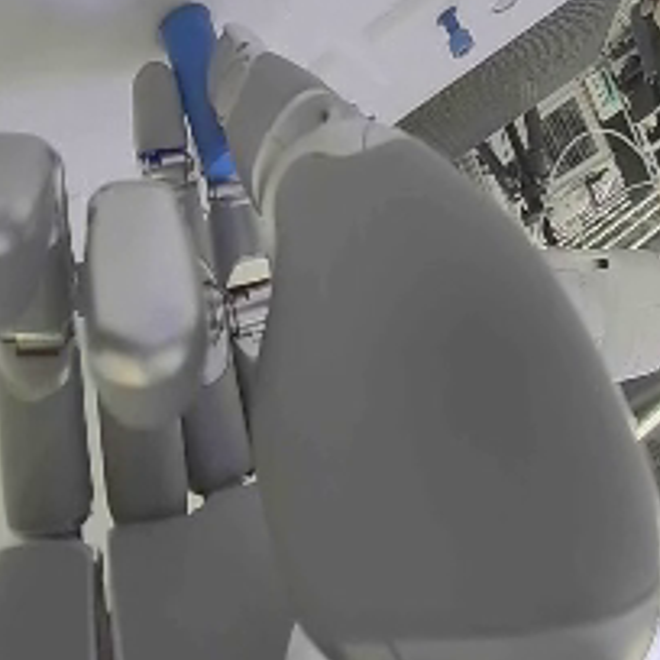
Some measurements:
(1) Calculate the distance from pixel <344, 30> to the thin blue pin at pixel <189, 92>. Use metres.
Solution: 0.097 m.
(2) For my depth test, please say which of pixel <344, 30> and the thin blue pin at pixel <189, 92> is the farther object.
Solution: Pixel <344, 30>.
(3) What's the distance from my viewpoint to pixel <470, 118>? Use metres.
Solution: 0.463 m.
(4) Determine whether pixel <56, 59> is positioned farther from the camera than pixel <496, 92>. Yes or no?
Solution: No.
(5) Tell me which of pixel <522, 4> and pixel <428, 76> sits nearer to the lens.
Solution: Pixel <522, 4>.
